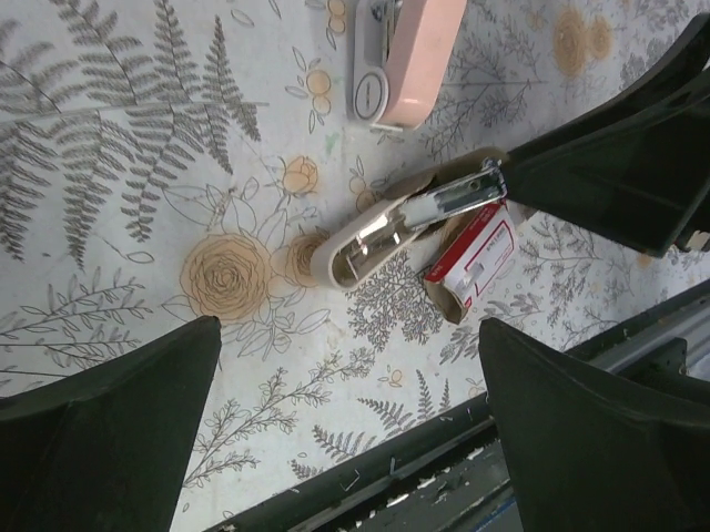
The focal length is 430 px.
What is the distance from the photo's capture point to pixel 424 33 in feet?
0.58

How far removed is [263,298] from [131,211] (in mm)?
66

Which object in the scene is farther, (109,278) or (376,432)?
(376,432)

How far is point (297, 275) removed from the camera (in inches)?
8.11

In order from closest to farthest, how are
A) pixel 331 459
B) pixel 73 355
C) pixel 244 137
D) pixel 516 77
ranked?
pixel 73 355, pixel 244 137, pixel 331 459, pixel 516 77

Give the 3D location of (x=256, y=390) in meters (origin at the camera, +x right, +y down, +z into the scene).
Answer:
(-0.047, 0.056, 0.202)

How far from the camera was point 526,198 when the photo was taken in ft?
0.69

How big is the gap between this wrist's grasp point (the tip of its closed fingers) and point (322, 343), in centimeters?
7.3

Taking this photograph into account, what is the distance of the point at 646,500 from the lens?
6.5 cm

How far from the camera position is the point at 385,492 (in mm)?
266

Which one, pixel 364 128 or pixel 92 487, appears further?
pixel 364 128

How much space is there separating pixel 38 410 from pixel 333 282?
0.13 metres

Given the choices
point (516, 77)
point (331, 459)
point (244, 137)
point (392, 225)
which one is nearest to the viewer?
point (244, 137)

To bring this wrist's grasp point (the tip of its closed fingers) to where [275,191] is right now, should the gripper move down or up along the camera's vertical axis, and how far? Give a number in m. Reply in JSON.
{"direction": "up", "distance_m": 0.055}

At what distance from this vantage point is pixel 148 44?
158 millimetres

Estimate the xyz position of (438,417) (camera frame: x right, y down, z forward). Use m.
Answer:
(0.053, 0.094, 0.279)

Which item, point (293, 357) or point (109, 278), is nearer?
point (109, 278)

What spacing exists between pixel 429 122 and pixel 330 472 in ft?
0.66

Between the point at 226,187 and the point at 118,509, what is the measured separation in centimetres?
12.6

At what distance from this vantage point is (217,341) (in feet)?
0.49

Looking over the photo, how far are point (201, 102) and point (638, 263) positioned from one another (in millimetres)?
414

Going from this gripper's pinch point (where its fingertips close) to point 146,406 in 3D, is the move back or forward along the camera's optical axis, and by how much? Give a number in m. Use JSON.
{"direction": "back", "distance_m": 0.051}

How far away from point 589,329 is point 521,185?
223mm

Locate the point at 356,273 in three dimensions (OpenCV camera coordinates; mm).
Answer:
(0, 1, 200)

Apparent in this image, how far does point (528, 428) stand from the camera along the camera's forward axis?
107mm

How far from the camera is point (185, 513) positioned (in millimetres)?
190

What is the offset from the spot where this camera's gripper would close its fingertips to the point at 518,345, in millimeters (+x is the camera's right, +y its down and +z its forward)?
(47, 1, -34)
